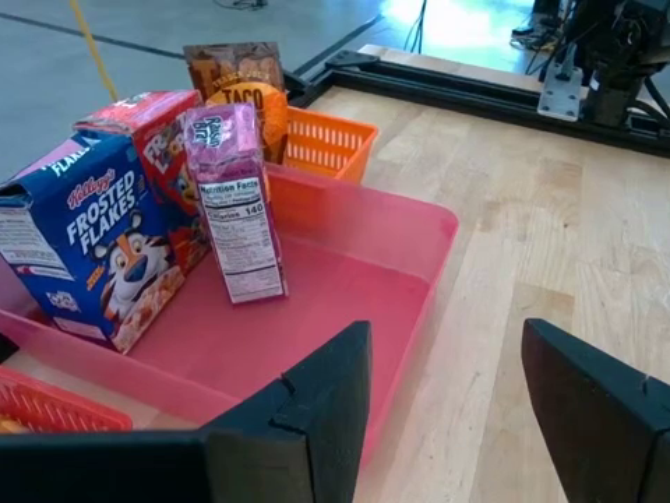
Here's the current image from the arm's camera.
* **L/R offset from the fingertips to the pink tray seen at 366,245:** 0.041m to the left
* **lateral correction for the red box seen at 143,118:** left
* **fingertip-to-purple packet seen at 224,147 distance:** 0.200m
* **wrist-cam vertical offset from the gripper axis to the red box seen at 143,118:** 0.041m up
